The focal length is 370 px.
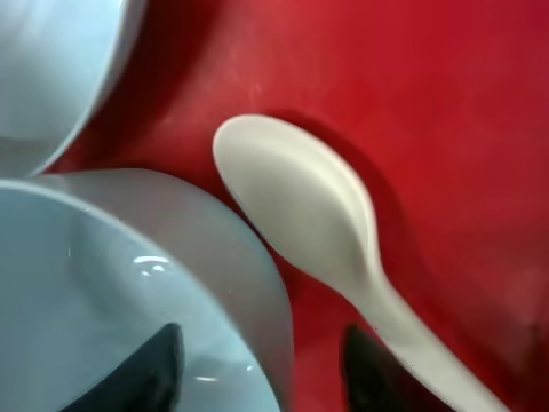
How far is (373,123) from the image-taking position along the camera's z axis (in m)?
0.097

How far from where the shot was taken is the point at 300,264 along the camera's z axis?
0.107 metres

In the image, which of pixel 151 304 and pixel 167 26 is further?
pixel 151 304

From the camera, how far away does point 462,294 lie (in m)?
0.108

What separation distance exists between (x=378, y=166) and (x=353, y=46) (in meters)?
0.031

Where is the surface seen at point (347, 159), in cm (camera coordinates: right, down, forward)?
(2.0, -1.3, 10.2)

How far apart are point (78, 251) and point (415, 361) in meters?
0.115

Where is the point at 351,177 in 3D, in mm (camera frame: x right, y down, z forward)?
(20, -7, 97)

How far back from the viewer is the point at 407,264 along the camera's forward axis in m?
0.109

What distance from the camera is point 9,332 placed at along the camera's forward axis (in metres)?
0.123

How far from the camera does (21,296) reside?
4.84 inches

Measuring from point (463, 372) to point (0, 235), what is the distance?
0.140 metres

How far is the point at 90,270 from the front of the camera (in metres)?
0.134

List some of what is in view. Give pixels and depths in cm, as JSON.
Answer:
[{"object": "spoon", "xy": [311, 218], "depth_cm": 10.1}, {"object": "bowl", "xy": [72, 299], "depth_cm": 13.5}]

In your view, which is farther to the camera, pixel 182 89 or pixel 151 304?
pixel 151 304

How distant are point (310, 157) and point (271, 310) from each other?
0.043 m

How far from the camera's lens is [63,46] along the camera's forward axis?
11.2cm
